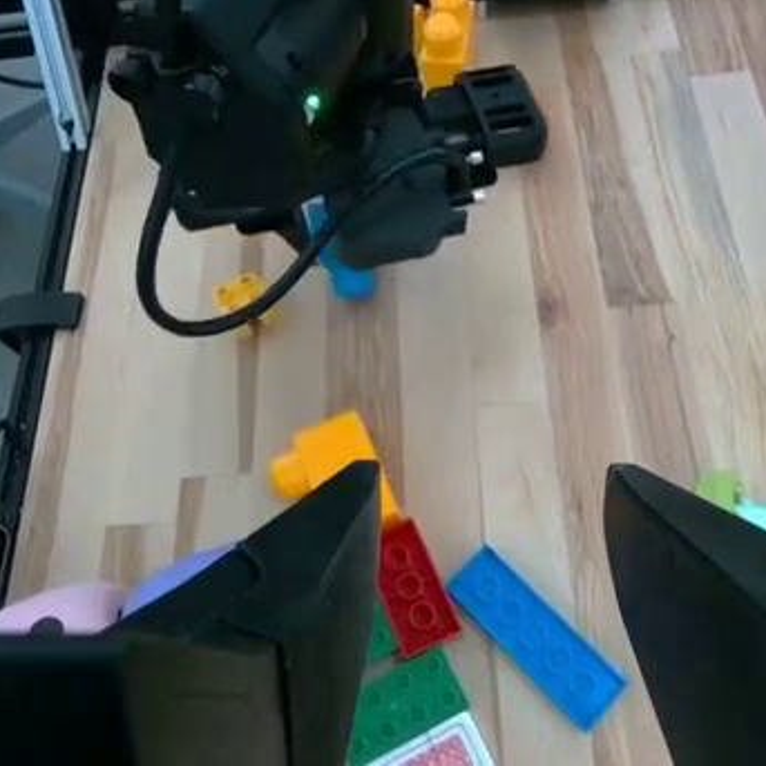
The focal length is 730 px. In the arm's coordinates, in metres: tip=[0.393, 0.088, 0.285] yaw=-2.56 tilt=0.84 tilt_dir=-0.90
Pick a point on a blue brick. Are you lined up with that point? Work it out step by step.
Blue brick: pixel (568, 668)
Where the gripper would land, going straight down: (504, 665)
Offset right in the picture ~ 0.032 m
Offset up in the picture ~ -0.003 m
Picture right, in the arm's axes = (cos(yaw), sin(yaw)) = (cos(-2.56), sin(-2.56)) = (-0.836, -0.549)
Picture up, in the arm's axes = (-sin(yaw), cos(yaw)) = (0.549, -0.836)
Move = offset right * picture right + offset up * picture up = 0.032 * (-0.836, -0.549) + (-0.003) * (0.549, -0.836) = (-0.028, -0.015) m
Target = tip + move = (0.393, 0.088) + (-0.028, -0.015) = (0.365, 0.073) m
Length of the move = sqrt((-0.028)**2 + (-0.015)**2) = 0.032 m
Lined up (within 0.02 m)? 0.032 >= 0.02, so no
